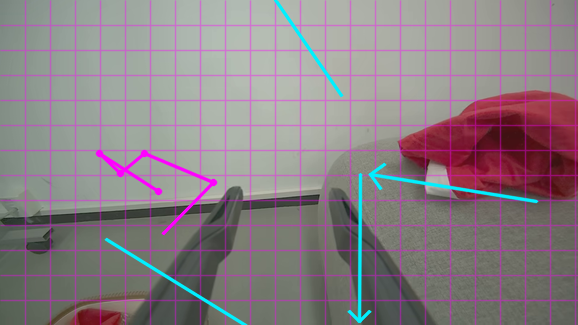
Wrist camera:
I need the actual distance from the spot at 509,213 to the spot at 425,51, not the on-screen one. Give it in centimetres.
46.1 cm
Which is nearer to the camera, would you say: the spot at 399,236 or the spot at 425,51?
the spot at 399,236
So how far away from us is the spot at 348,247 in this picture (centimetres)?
8.1 cm
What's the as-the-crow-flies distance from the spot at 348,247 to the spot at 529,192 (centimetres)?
25.2 cm
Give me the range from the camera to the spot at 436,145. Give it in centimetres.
23.1 cm
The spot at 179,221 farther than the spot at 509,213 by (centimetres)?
56.5 cm
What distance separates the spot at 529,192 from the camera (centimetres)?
20.5 cm
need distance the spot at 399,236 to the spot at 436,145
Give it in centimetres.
10.6 cm
